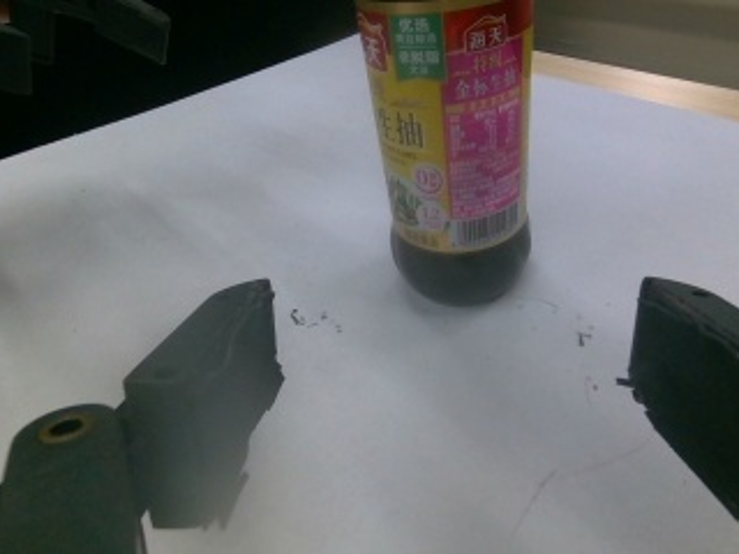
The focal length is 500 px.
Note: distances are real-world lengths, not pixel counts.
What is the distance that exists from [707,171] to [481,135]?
197 mm

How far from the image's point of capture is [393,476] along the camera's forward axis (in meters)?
0.176

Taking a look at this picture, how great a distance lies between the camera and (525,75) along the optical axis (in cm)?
17.4

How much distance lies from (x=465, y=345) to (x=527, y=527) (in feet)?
0.261

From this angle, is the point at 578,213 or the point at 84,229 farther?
the point at 84,229

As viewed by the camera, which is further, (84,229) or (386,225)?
(84,229)

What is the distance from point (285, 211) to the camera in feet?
1.082

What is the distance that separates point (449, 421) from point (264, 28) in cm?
62.7

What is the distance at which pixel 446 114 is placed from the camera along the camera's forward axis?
17.1 centimetres

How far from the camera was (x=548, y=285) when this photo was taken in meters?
0.236

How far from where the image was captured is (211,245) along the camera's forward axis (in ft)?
1.023

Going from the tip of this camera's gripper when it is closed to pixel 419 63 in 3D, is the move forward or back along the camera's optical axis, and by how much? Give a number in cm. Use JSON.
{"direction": "forward", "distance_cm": 5.1}

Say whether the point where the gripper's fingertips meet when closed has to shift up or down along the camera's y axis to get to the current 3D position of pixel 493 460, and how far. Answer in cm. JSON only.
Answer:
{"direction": "down", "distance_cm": 5.8}

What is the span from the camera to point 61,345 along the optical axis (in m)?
0.264

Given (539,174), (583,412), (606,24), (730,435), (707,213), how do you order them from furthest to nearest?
(606,24) → (539,174) → (707,213) → (583,412) → (730,435)

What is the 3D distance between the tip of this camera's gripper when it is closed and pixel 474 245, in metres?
0.098

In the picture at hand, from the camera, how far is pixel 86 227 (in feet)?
1.168

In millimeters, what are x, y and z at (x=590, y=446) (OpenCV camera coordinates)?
(78, 60, 171)

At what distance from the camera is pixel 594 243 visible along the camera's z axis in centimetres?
25.3

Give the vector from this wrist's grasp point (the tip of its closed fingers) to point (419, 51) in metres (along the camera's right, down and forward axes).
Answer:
(-0.001, -0.078, 0.048)

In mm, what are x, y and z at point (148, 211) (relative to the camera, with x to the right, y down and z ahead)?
(-152, -46, 359)

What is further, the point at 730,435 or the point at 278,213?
the point at 278,213

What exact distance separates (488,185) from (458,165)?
0.60 inches

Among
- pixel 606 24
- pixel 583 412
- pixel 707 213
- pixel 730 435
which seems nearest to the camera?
pixel 730 435

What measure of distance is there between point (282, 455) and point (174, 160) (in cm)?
30.7

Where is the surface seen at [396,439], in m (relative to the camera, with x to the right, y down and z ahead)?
(0.010, 0.061, 0.187)

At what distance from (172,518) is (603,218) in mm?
266
